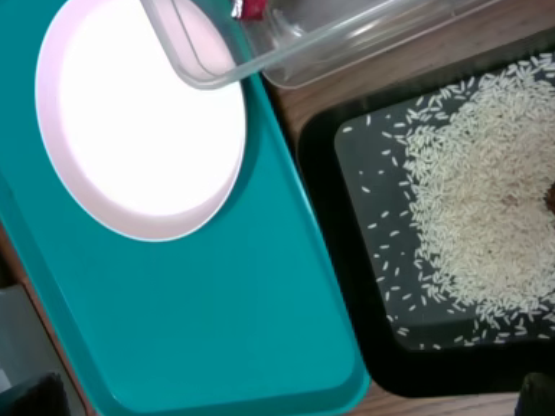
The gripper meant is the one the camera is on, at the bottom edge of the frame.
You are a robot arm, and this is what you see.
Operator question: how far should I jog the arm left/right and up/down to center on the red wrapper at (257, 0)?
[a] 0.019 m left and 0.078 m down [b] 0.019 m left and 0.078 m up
[b]
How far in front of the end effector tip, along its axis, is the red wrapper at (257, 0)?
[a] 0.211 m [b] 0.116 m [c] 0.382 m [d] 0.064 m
[a]
